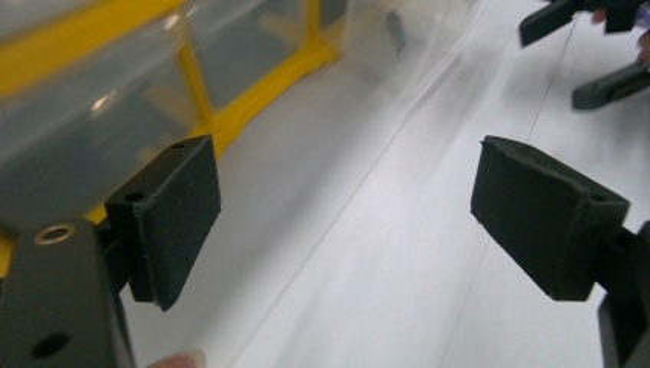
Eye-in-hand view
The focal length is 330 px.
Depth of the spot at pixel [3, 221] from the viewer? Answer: 15.4 cm
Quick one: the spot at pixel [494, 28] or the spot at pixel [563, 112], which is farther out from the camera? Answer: the spot at pixel [494, 28]
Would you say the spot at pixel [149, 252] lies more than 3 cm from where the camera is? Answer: yep
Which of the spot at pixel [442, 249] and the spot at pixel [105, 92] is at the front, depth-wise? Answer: the spot at pixel [105, 92]
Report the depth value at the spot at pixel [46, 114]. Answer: 14.6 cm
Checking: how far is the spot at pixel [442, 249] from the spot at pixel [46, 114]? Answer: 22.2 cm
